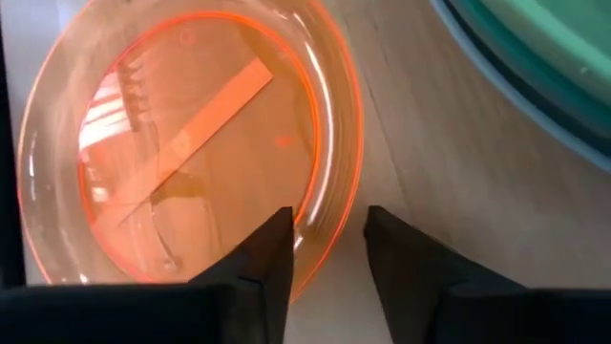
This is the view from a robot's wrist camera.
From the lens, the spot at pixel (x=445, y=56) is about 97 millimetres away.
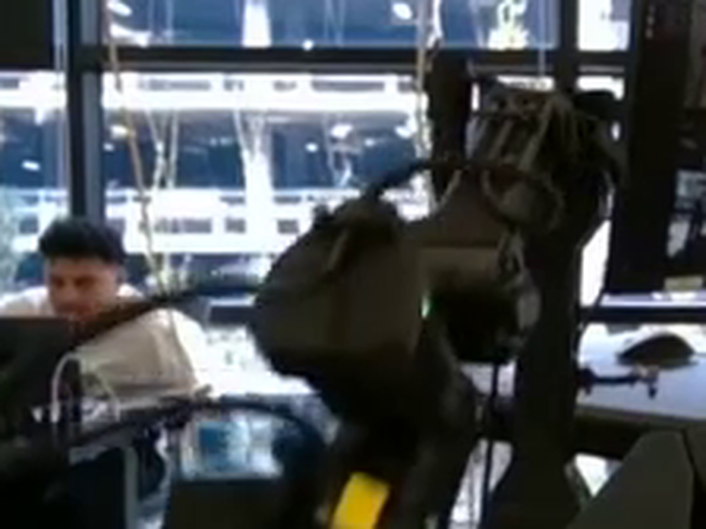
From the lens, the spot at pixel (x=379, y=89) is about 3364 millimetres away.
